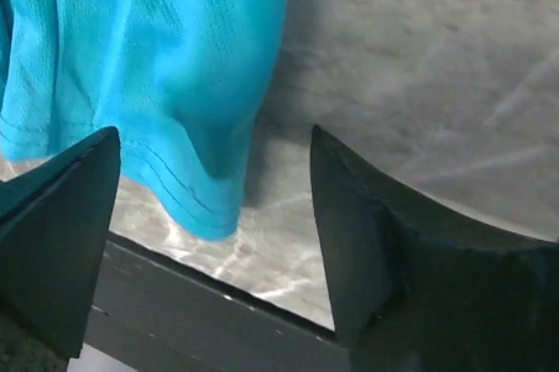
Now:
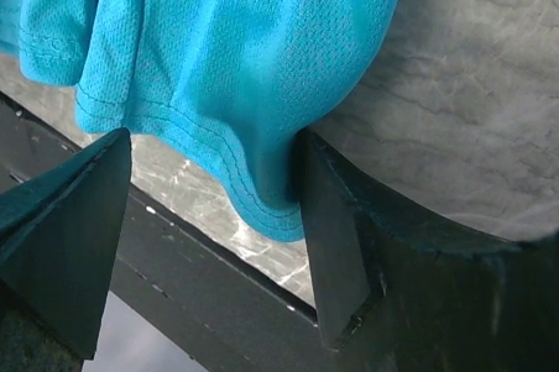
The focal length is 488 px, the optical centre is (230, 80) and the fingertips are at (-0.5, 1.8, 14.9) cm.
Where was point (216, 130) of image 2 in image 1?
[140, 140]
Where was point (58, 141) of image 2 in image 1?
out of view
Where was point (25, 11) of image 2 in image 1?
out of view
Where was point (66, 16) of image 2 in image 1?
out of view
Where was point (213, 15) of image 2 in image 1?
[124, 37]
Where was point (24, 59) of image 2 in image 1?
out of view
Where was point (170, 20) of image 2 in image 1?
[84, 45]
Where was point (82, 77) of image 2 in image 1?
[2, 108]
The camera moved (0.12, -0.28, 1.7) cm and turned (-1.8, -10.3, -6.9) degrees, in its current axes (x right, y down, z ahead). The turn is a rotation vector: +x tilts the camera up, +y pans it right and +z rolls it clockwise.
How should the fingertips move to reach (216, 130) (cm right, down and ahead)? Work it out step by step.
Same point in image 1: (140, 140)
Lens distortion: small, but there's too little parallax to triangulate reliably
Depth ≈ 15.4 cm
Right of the camera = (x − centre x) × depth / focal length = (216 − 230) × 15.4 / 488 = -0.4 cm
Down from the camera = (y − centre y) × depth / focal length = (130 − 80) × 15.4 / 488 = 1.6 cm
Offset = (right, down, depth) − fingertips = (-0.4, 1.6, 15.4) − (-0.5, 1.8, 14.9) = (0.1, -0.2, 0.5) cm
If I closed now, would that point be between the fingertips? maybe
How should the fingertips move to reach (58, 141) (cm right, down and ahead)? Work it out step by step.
Same point in image 1: out of view, so can't triangulate
Depth ≈ 26.5 cm
Right of the camera = (x − centre x) × depth / focal length = (58 − 230) × 26.5 / 488 = -9.3 cm
Down from the camera = (y − centre y) × depth / focal length = (141 − 80) × 26.5 / 488 = 3.3 cm
Offset = (right, down, depth) − fingertips = (-9.3, 3.3, 26.5) − (-0.5, 1.8, 14.9) = (-8.8, 1.5, 11.6) cm
If I closed now, would that point be between the fingertips? no
